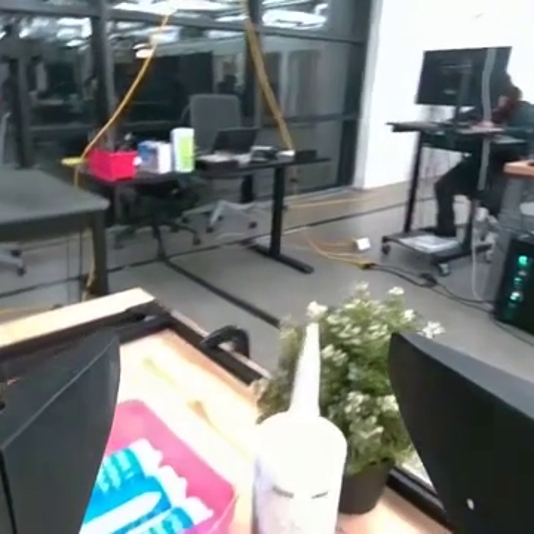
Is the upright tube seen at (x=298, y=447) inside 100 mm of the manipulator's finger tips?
No

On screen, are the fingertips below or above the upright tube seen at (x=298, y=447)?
Above

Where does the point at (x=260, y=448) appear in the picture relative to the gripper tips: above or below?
Below

